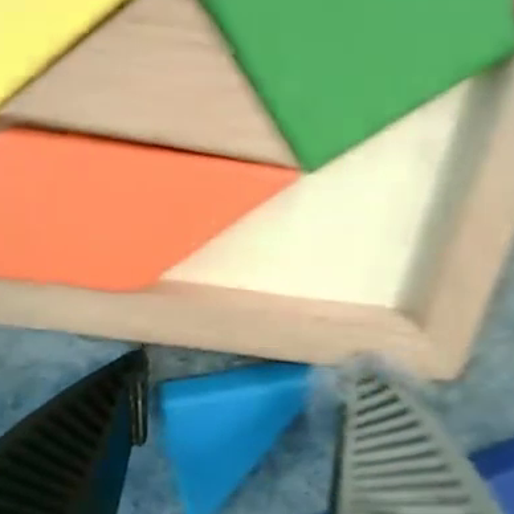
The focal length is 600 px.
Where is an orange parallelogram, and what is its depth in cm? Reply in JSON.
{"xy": [68, 207], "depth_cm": 10.1}
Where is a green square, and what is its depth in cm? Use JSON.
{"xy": [360, 28], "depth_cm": 8.8}
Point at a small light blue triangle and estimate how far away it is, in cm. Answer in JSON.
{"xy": [213, 433], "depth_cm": 12.1}
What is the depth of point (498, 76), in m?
0.093
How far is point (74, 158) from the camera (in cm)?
9.7
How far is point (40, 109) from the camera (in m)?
0.095
